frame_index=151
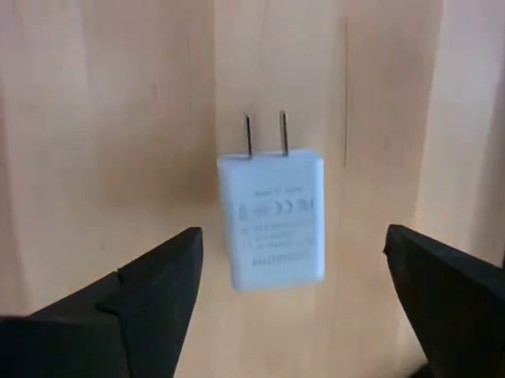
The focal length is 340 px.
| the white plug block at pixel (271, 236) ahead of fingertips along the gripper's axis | 1.1 centimetres |
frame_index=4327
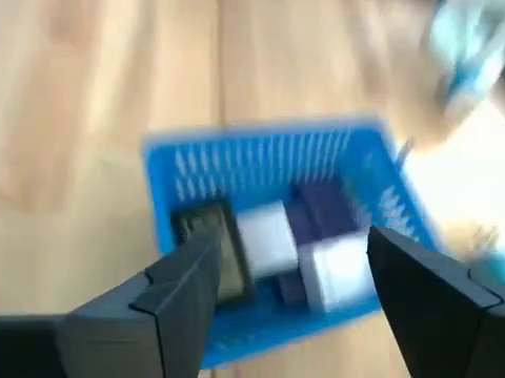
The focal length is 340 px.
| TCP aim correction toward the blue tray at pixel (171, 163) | left 6.4 centimetres / up 0.2 centimetres |
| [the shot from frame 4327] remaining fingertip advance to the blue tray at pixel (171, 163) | 8.3 centimetres |
